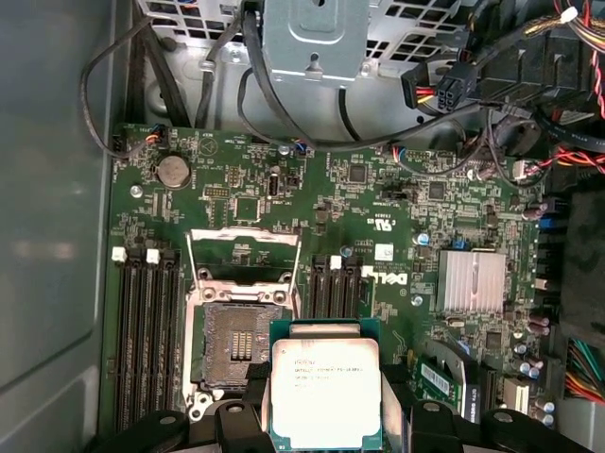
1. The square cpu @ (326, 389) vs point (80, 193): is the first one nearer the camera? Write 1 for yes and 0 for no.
1
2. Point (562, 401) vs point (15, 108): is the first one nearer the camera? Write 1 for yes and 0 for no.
0
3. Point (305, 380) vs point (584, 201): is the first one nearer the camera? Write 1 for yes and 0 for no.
1
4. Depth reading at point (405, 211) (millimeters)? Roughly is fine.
263 millimetres
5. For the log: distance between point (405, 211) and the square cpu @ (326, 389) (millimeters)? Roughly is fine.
155 millimetres
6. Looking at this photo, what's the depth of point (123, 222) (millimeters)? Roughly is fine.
242 millimetres
